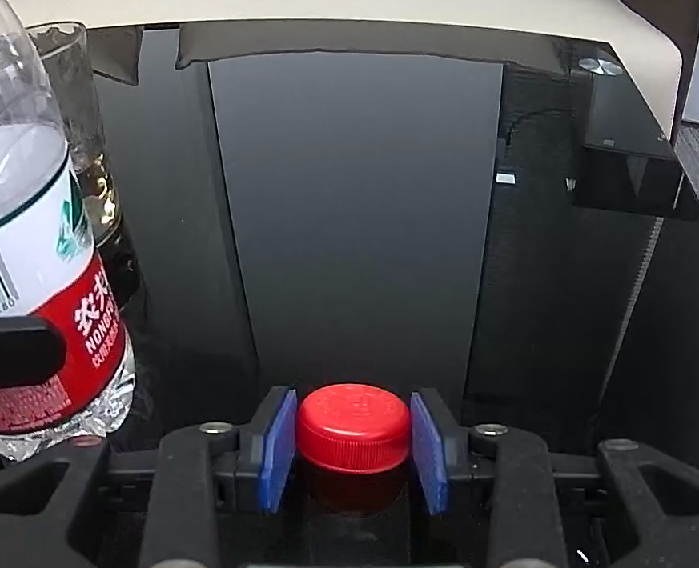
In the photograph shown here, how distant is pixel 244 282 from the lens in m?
0.274

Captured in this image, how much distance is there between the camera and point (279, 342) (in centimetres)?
24.4

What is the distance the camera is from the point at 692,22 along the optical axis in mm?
672

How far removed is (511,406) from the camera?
0.215m

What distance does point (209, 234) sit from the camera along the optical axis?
0.304 metres

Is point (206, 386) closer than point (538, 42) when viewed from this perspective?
Yes

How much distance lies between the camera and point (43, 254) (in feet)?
0.456

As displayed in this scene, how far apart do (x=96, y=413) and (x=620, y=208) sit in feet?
0.926

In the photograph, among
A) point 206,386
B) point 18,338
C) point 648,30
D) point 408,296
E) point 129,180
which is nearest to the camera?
point 18,338

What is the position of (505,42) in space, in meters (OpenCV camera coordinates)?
(0.152, -0.235, 0.531)

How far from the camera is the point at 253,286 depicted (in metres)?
0.272

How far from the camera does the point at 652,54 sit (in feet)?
2.422

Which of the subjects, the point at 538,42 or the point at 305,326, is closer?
the point at 305,326

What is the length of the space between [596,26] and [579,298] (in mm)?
730

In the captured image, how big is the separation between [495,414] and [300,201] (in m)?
0.167

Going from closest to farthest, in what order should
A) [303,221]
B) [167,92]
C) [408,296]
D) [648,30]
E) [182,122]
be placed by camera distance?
[408,296]
[303,221]
[182,122]
[167,92]
[648,30]

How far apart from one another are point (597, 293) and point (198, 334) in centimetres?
18.1

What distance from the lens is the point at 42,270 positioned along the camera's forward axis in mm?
140

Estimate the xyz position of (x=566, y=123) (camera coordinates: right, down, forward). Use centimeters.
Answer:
(15.2, -11.2, 38.8)

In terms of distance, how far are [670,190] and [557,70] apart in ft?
0.654

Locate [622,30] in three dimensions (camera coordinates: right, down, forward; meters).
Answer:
(0.423, -0.393, 0.791)

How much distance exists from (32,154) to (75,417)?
8.2 cm

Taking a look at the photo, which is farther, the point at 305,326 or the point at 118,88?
the point at 118,88
